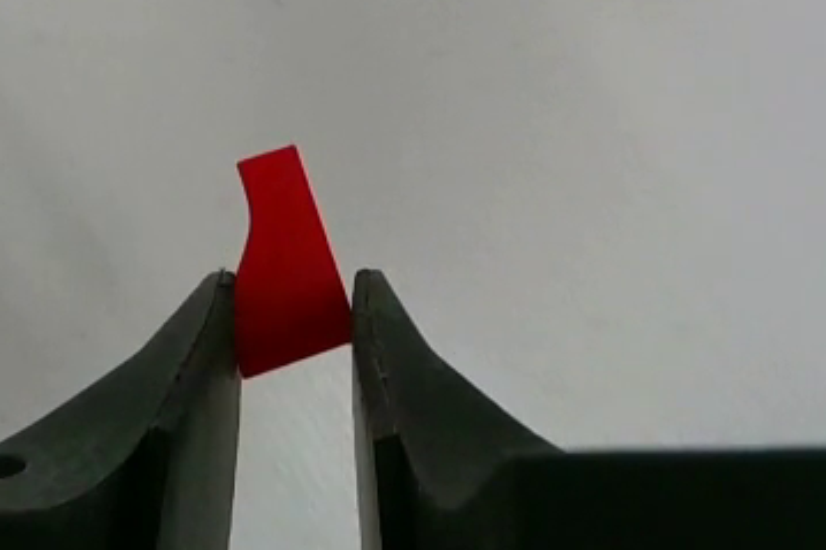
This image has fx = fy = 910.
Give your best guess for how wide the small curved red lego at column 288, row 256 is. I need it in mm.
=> ~16 mm
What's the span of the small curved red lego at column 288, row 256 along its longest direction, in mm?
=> ~34 mm
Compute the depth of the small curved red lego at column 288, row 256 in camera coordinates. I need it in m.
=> ~0.145 m
